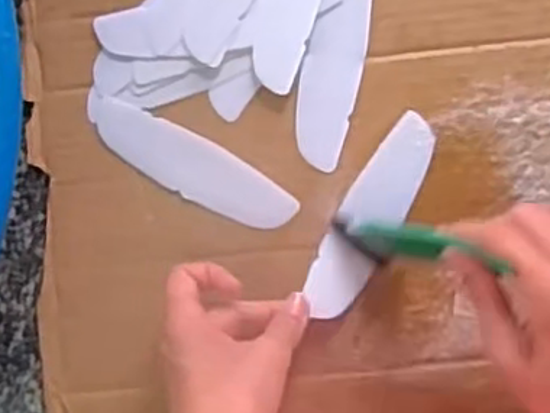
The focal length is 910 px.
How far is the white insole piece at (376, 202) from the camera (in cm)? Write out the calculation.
Edges: (427, 122), (311, 317)
Actual size ≈ 13.8 cm
Apparent size = √((427 - 311)² + (317 - 122)²) = 227 px
Depth = focal length · actual size / apparent size = 910 · 13.8 / 227 = 55.3 cm
